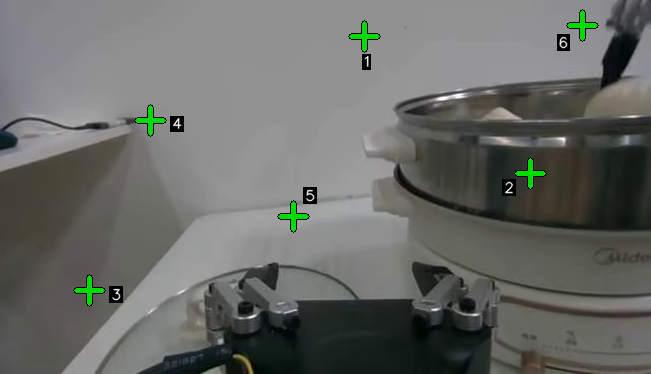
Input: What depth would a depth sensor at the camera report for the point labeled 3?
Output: Approximately 79.7 cm.
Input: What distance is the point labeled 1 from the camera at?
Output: About 61.3 cm from the camera.
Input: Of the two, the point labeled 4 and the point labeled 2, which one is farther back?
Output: The point labeled 4 lies farther out.
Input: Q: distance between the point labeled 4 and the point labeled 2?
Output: approx 67.5 cm
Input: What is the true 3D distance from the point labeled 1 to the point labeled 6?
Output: That's roughly 39.8 cm.
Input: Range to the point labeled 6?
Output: About 60.5 cm from the camera.
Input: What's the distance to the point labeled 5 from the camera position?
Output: The depth is 66.0 cm.
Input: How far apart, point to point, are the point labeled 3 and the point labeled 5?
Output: They're about 55.9 cm apart.
